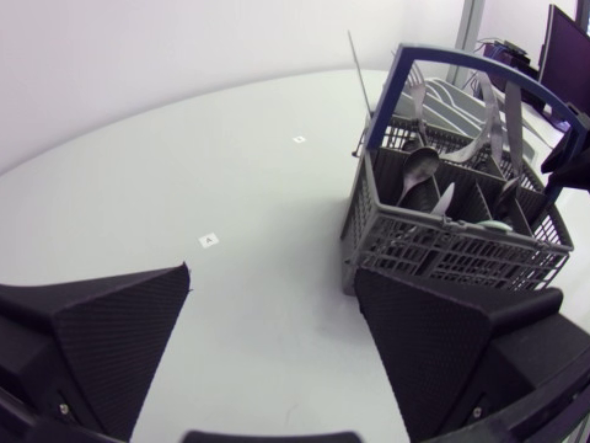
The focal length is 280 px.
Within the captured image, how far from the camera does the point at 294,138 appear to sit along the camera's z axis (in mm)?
437

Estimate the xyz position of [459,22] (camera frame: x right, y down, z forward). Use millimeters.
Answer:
(874, -976, 965)

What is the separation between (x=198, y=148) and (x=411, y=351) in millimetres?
405

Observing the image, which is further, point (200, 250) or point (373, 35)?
point (373, 35)

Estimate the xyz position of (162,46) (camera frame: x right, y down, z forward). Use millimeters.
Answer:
(-256, -344, 425)

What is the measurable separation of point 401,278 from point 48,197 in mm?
460

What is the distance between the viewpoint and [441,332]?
5.5 centimetres

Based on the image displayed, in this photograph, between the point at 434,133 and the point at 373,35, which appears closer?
the point at 434,133

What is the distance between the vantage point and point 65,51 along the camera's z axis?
0.976ft

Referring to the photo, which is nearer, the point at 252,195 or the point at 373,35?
the point at 252,195

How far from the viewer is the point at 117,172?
347 millimetres

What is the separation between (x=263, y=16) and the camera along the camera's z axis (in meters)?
0.51

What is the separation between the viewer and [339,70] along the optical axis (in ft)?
2.37

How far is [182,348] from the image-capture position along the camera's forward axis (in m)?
0.21

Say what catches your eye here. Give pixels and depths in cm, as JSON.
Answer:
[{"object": "basket", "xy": [444, 245], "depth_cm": 19.0}]

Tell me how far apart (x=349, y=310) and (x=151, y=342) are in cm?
20.4

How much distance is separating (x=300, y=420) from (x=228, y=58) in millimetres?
648

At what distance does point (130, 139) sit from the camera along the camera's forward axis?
0.41m
